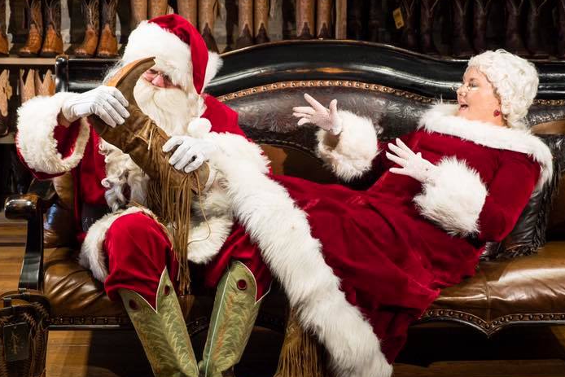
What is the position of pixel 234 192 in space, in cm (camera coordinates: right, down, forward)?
(-13, 1, 245)

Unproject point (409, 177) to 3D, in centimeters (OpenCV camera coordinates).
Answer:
(38, -3, 266)

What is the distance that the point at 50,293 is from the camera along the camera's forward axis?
2439 mm

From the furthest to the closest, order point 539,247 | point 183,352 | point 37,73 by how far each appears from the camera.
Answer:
point 37,73, point 539,247, point 183,352

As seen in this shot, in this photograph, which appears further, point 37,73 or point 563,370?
point 37,73

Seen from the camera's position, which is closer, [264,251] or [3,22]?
[264,251]

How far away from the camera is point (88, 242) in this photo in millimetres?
2433

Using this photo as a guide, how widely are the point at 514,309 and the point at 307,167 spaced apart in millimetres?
855

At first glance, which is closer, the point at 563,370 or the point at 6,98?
the point at 563,370

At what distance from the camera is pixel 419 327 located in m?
3.15

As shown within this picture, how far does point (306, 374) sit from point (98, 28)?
2.92m

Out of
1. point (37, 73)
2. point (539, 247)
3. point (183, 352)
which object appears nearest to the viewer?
point (183, 352)

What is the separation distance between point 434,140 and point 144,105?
0.89m

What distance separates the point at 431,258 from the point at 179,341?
2.48 ft

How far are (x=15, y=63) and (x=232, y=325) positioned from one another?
2867mm

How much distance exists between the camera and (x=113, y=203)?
2543 millimetres

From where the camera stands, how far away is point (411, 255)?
2472 millimetres

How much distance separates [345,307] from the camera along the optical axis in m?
2.36

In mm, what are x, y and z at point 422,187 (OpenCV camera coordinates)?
(414, -2, 2618)

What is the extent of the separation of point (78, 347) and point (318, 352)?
3.01 feet

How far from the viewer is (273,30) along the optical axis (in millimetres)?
5036

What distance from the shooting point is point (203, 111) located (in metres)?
2.67

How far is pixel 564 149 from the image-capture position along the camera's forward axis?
9.40 ft
